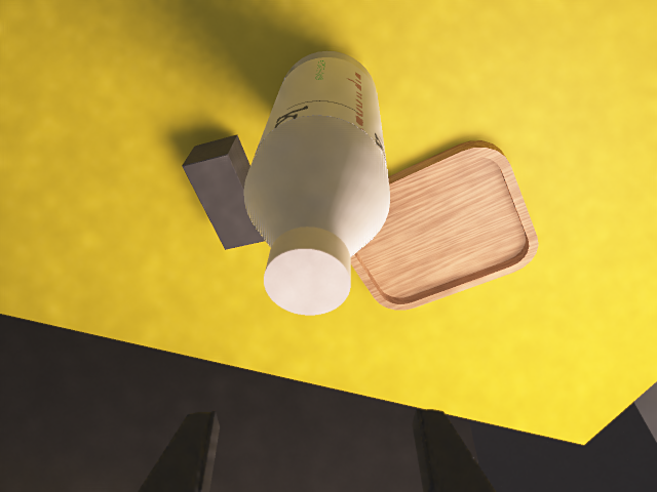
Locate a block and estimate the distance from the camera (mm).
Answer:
(223, 189), 316 mm

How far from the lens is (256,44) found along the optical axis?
0.291m

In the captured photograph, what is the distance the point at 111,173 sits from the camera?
34.9 centimetres

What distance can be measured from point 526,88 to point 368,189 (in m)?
0.175

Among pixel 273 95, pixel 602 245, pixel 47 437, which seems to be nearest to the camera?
pixel 273 95

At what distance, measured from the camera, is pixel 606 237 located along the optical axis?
36.4cm

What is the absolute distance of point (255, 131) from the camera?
32.5 cm

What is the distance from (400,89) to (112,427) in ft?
1.850

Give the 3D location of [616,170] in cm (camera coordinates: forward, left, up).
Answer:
(33.1, -20.2, 5.3)

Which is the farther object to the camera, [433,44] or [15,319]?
[15,319]

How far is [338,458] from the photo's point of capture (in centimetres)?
67.5

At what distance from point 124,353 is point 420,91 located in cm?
60.1

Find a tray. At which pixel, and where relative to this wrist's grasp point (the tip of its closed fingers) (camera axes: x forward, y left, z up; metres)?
[448,229], offset (0.235, -0.095, 0.059)

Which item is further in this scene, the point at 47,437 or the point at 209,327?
the point at 47,437

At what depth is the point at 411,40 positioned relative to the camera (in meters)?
0.286

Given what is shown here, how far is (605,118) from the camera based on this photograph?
31.0cm

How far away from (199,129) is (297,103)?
128 mm

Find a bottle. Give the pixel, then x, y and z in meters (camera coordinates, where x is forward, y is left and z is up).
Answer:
(318,181), at (0.178, 0.004, 0.024)

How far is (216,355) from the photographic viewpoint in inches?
18.22

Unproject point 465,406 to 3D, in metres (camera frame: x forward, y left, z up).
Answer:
(0.495, -0.143, -0.168)
